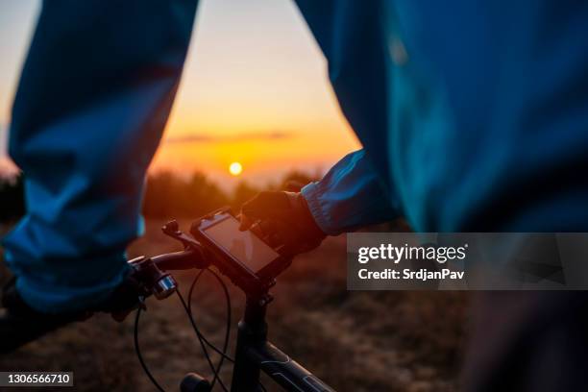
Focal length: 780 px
Would the black glove at (x=281, y=221) make it through a 19 cm-wide passage?
A: Yes
B: No
A
The smartphone length?
A: 24.0 cm
B: 41.2 cm
C: 14.0 cm
C
Could a parallel gripper set to 5.5 cm close around the smartphone?
A: No
B: Yes
A
Please give distance of the phone screen at (x=241, y=244) from the black glove at (x=281, y=221).
A: 6.8 cm
B: 3.1 cm
A
